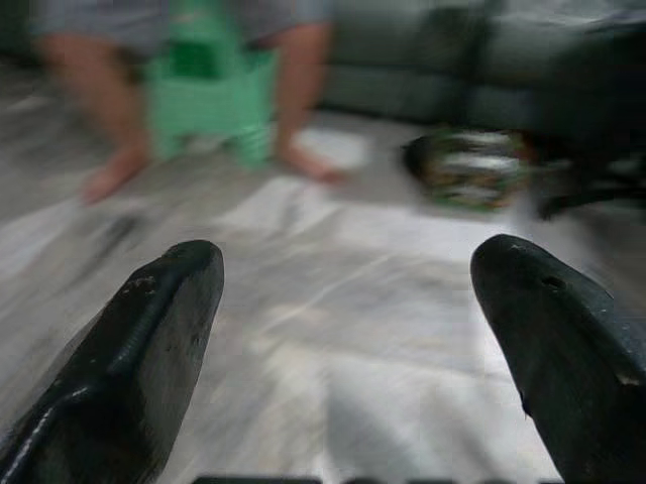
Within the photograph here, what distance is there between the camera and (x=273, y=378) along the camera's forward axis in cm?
78.1

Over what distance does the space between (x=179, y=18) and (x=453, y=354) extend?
98.9cm

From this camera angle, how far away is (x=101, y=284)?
0.89 metres

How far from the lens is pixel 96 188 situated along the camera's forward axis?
3.440 feet

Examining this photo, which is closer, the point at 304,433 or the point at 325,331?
the point at 304,433

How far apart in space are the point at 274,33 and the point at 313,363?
0.70 meters

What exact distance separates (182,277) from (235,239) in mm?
945

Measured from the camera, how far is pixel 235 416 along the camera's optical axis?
729mm

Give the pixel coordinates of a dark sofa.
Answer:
(424, 59)

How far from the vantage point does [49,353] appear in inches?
31.47

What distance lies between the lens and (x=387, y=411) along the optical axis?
2.461ft

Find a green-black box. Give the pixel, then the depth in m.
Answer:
[472,166], 1.030 m

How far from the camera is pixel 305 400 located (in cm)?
75.6

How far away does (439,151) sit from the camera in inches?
41.92

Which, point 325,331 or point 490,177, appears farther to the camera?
point 490,177

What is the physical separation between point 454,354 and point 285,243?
1.507 feet

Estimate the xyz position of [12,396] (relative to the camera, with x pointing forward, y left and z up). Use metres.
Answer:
(0.753, 0.579, -0.288)

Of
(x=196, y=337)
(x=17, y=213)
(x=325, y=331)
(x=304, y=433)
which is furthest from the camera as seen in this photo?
(x=17, y=213)

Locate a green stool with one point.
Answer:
(207, 97)

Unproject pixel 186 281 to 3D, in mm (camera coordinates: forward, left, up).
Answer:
(78, 27, -8)
